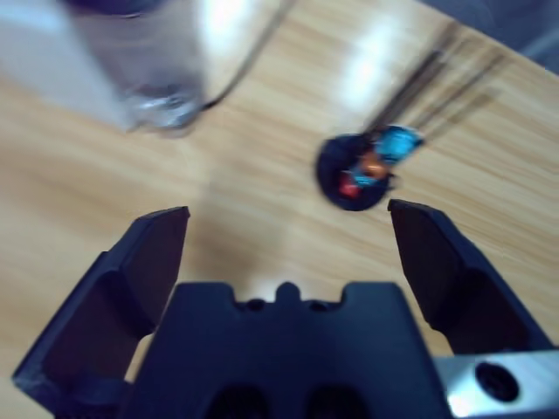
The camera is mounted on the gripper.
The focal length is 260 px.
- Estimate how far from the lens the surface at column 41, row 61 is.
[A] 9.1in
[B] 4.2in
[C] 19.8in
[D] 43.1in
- A
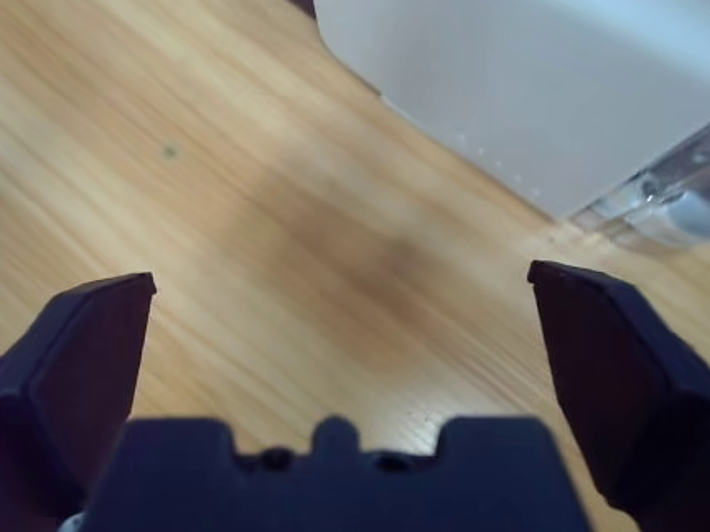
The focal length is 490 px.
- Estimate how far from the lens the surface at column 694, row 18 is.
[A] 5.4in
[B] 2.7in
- A
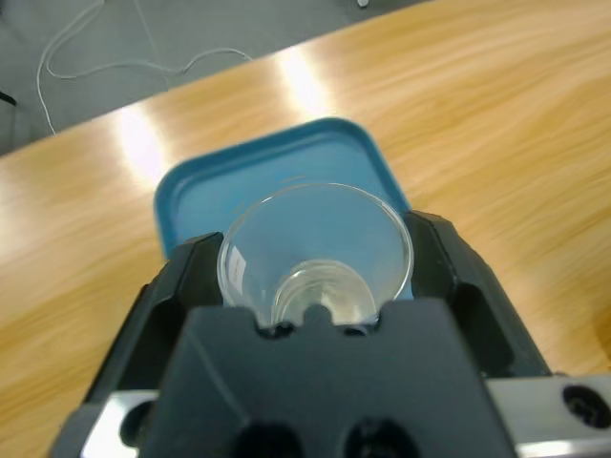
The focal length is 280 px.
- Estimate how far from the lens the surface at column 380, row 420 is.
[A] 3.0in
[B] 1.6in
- B
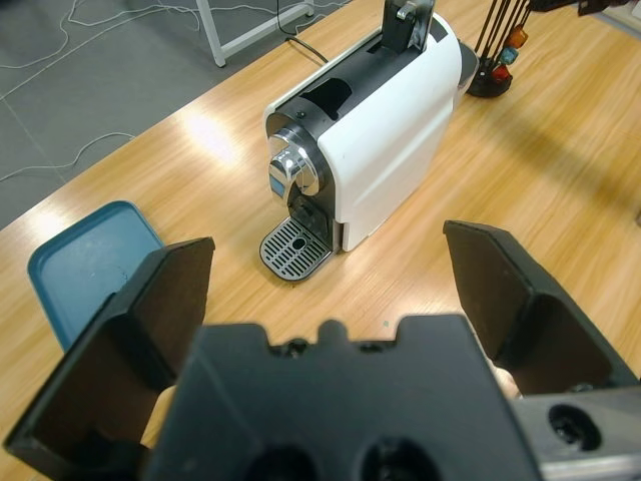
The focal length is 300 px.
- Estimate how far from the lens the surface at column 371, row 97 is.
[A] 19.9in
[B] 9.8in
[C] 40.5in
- B
